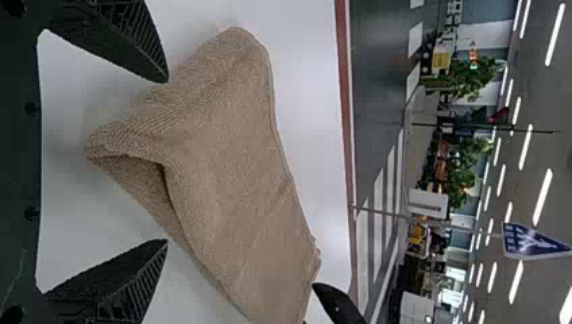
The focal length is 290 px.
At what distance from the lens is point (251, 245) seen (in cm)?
33.4

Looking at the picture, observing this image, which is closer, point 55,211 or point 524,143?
point 55,211

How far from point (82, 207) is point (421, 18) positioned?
8.205 metres

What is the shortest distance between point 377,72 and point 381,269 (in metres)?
3.939

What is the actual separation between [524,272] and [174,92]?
7760mm

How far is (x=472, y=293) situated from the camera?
8691 millimetres

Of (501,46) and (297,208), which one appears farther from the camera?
(501,46)

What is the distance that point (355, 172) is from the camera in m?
3.633

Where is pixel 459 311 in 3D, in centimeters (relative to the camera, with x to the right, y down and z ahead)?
(516.4, 448.8, 863.1)

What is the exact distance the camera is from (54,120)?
174 mm

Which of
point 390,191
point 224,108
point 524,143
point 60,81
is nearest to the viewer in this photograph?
point 60,81

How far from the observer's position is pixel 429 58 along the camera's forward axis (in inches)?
305.18

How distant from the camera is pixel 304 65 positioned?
437 mm

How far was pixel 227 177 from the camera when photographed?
0.903 feet

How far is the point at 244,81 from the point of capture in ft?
0.861

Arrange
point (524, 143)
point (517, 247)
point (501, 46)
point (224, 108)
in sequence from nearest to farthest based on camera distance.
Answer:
point (224, 108)
point (517, 247)
point (524, 143)
point (501, 46)

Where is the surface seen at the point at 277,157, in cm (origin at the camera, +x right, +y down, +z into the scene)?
(-1.1, -0.4, 35.4)

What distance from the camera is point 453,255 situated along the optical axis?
978.9cm

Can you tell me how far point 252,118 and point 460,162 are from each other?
1173.0 cm

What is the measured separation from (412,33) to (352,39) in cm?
391.6

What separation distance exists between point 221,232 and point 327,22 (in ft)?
1.269

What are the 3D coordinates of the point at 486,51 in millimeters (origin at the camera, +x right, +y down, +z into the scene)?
(6890, -3748, 9963)

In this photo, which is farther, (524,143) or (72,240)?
(524,143)
